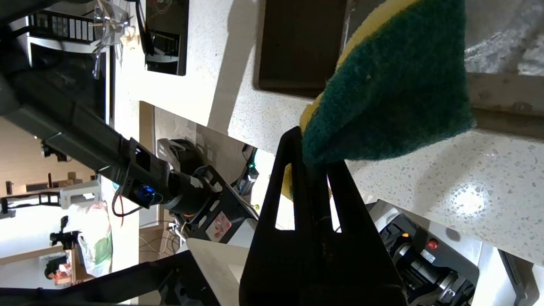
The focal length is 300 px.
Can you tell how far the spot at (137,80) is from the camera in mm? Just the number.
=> 1077
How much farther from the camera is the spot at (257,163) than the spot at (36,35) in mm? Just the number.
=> 910
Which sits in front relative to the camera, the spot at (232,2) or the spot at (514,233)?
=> spot at (514,233)
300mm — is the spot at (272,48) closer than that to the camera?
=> no
